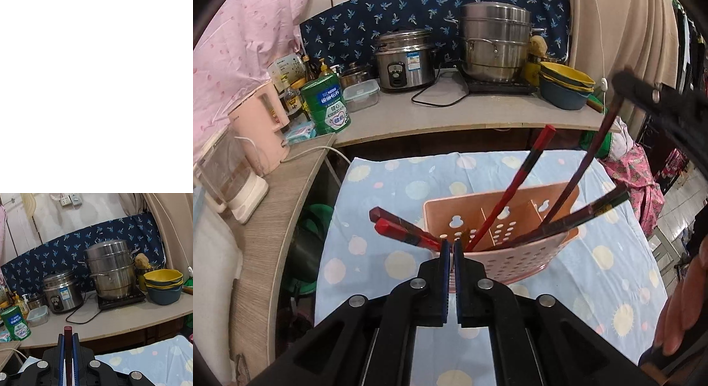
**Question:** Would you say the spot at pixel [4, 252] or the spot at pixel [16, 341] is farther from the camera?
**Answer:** The spot at pixel [4, 252].

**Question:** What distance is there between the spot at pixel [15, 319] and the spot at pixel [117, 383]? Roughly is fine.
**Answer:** 713 mm.

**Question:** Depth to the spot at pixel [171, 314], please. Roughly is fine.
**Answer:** 566 mm.

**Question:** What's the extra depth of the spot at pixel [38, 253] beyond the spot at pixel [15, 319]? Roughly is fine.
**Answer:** 415 mm.

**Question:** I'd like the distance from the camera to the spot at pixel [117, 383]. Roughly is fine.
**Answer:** 59 mm.

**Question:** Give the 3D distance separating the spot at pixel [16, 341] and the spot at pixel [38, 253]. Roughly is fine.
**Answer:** 734 mm.

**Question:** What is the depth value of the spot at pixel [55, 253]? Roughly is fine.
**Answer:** 1030 mm.

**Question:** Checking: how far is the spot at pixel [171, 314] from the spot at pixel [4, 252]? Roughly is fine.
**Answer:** 1456 mm.

